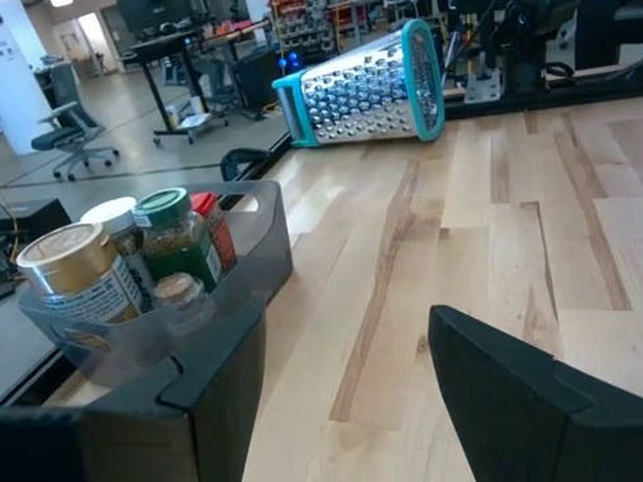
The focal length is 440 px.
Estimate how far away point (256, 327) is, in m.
0.093
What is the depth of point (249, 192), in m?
0.407
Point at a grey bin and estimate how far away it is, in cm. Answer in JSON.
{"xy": [192, 315], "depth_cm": 29.3}
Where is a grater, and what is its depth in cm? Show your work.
Location: (366, 86)
Endpoints: (289, 127), (442, 72)
Apparent size = sqrt((442 - 289)^2 + (127 - 72)^2) = 163 px
Physical size: about 24.0 cm
Depth = focal length * physical size / apparent size = 440 * 24.0 / 163 = 64.8 cm
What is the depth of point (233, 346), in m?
0.080
